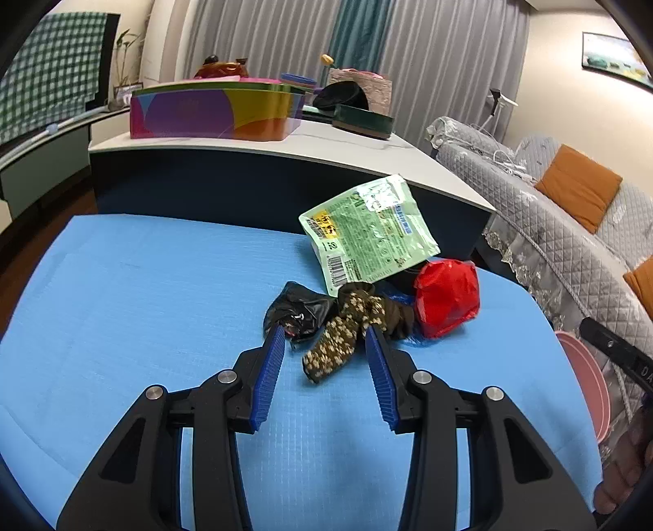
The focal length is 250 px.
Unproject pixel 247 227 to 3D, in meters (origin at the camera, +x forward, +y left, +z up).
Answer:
(0.294, 0.097, 0.048)

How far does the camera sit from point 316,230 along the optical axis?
0.248m

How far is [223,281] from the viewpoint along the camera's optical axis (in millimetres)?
220

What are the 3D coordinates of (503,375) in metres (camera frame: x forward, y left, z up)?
(0.191, -0.180, -0.110)

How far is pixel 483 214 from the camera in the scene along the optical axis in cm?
28.1

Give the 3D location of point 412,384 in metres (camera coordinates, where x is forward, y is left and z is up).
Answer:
(0.073, -0.028, -0.039)

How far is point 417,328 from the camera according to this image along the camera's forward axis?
0.218 m

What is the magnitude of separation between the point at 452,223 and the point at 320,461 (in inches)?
11.57

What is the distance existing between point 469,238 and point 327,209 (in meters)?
0.203

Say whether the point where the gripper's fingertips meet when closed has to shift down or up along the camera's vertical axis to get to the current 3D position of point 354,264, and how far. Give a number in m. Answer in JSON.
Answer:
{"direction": "up", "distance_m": 0.037}

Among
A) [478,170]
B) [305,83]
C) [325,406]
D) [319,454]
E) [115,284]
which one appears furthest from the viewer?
[478,170]

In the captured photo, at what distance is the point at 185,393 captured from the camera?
6.9 centimetres

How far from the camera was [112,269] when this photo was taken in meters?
0.193

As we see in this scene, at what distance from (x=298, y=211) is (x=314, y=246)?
0.063m

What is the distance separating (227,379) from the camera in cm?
7.3

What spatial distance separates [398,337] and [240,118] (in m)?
0.285

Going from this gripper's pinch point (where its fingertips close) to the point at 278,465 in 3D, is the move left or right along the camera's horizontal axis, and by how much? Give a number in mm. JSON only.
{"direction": "left", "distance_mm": 29}

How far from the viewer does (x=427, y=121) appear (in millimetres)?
1748

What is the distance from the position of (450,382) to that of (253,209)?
0.895 ft

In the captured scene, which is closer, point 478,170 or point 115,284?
point 115,284

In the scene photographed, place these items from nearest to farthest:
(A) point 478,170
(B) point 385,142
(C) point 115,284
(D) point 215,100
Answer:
(C) point 115,284 < (D) point 215,100 < (B) point 385,142 < (A) point 478,170

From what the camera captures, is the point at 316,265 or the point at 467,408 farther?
the point at 316,265

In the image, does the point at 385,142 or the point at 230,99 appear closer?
the point at 230,99

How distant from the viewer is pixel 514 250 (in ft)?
2.389

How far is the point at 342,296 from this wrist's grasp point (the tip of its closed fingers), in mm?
76

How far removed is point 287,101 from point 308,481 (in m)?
0.365

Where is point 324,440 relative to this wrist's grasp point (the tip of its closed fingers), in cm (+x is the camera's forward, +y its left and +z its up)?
(0.2, 0.1, -7.6)
